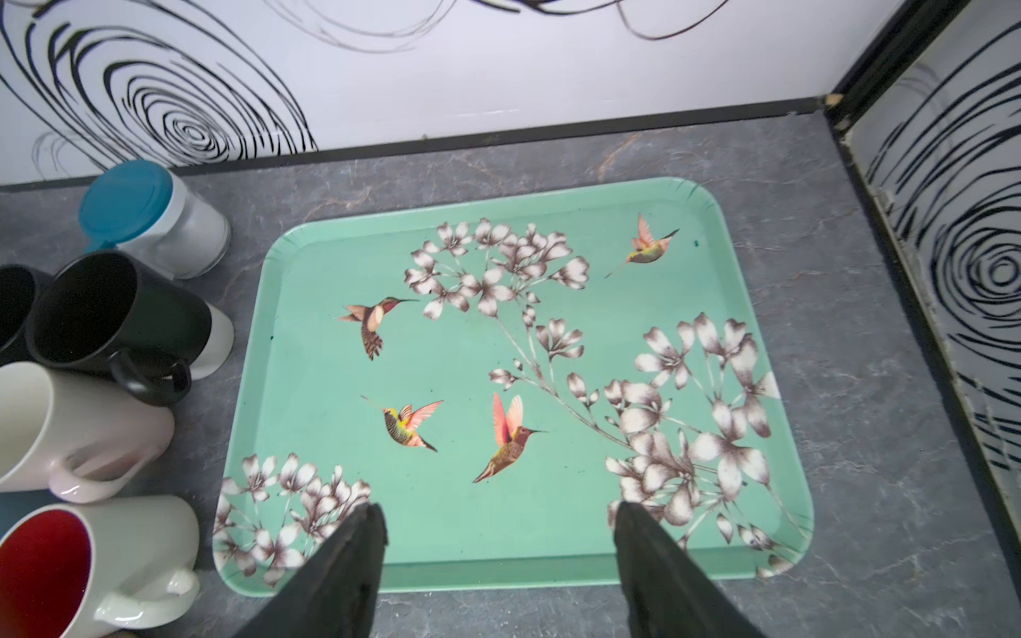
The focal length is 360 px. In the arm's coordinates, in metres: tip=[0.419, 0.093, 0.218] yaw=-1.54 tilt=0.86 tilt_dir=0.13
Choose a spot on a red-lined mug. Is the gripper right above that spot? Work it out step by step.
Red-lined mug: pixel (97, 574)
Where the gripper would land: (526, 489)
Offset right in the image: about -0.265 m
Offset up in the image: about -0.043 m
Image right, in the arm's axes = (cos(yaw), sin(yaw)) = (cos(-1.54), sin(-1.54)) = (0.031, -1.000)
Image up, in the arm's axes = (-sin(yaw), cos(yaw)) = (1.000, 0.031)
Move = offset right * image right + offset up * image up = -0.265 * (0.031, -1.000) + (-0.043) * (1.000, 0.031) = (-0.051, 0.264) m
Target = tip + move = (0.419, 0.093) + (-0.051, 0.264) = (0.368, 0.357) m
Distance to move = sqrt((-0.051)^2 + 0.264^2) = 0.269 m
Lined up (within 0.02 m)? 0.269 >= 0.02, so no
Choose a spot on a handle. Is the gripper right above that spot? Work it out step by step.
Handle: pixel (157, 393)
Where the gripper would land: (526, 489)
Offset right in the image: about -0.271 m
Offset up in the image: about 0.064 m
Image right, in the arm's axes = (cos(yaw), sin(yaw)) = (cos(-1.54), sin(-1.54)) = (0.031, -1.000)
Image up, in the arm's axes = (-sin(yaw), cos(yaw)) = (1.000, 0.031)
Move = offset right * image right + offset up * image up = -0.271 * (0.031, -1.000) + 0.064 * (1.000, 0.031) = (0.056, 0.273) m
Target = tip + move = (0.419, 0.093) + (0.056, 0.273) = (0.475, 0.366) m
Distance to move = sqrt(0.056^2 + 0.273^2) = 0.279 m
Lined up (within 0.02 m)? 0.279 >= 0.02, so no
